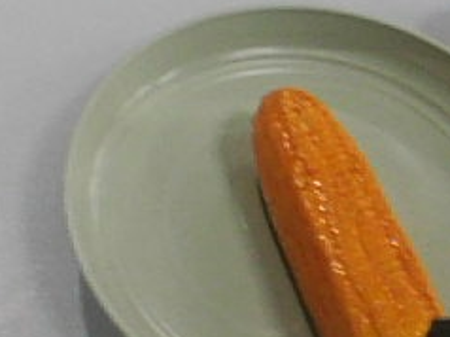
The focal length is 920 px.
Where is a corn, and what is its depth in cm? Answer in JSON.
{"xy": [363, 283], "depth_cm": 31.1}
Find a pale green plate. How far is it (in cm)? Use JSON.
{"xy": [167, 216], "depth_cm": 36.3}
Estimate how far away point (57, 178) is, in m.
0.376
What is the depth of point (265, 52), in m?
0.412
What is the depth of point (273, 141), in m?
0.347
